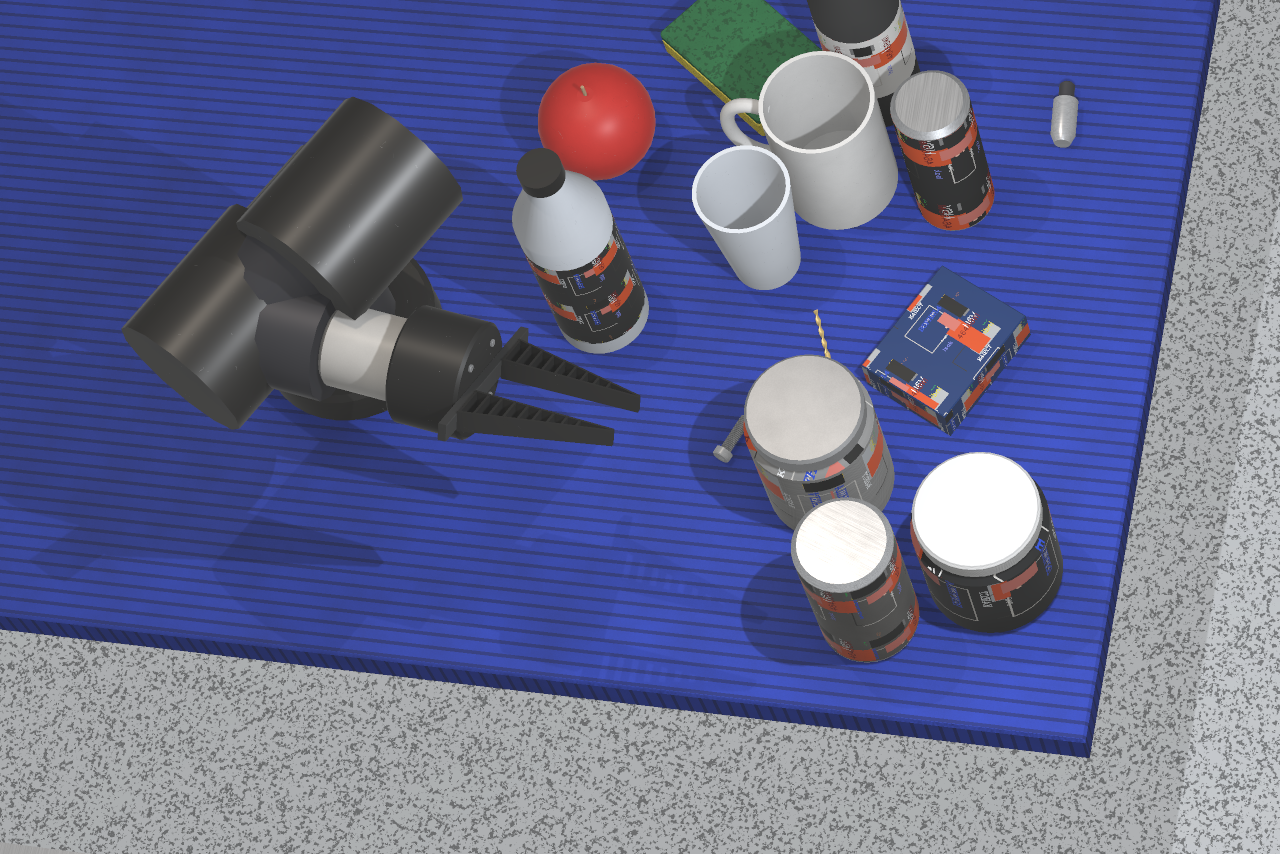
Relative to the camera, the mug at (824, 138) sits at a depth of 3.12m.
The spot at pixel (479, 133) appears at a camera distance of 3.18m.
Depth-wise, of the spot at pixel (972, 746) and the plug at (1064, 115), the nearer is the plug at (1064, 115).
